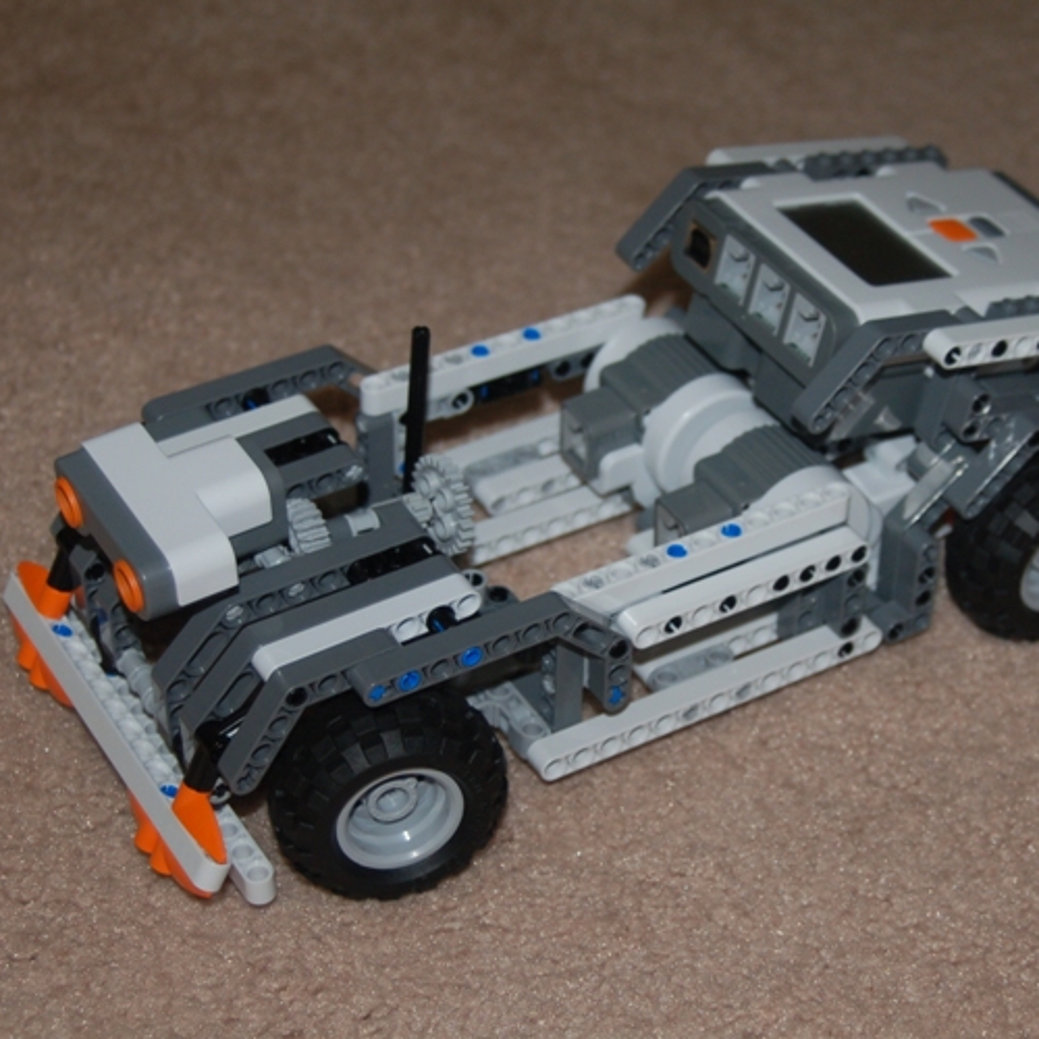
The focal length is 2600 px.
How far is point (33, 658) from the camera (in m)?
0.65
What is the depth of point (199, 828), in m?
0.59
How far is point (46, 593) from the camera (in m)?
0.65
